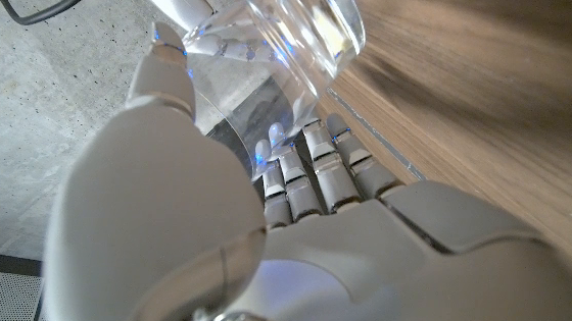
If I'm looking through this camera, how far away is the surface at x=96, y=70?
A. 104 centimeters
B. 53 centimeters
C. 74 centimeters
D. 38 centimeters
=> C
How long would a straight line from the cup @ x=299, y=25 to the surface at x=325, y=81 be? I need it in cm. No need to be exact.
=> 3 centimeters
Checking: how far is the surface at x=286, y=51 from my camera right now?
A. 12 centimeters
B. 18 centimeters
=> A
Quick one: the surface at x=131, y=15 or the cup @ x=299, y=25, which is farther out from the camera?
A. the surface at x=131, y=15
B. the cup @ x=299, y=25
=> A
Can you see whether the surface at x=439, y=104 or the surface at x=325, y=81 is farther from the camera?
A. the surface at x=439, y=104
B. the surface at x=325, y=81
=> A
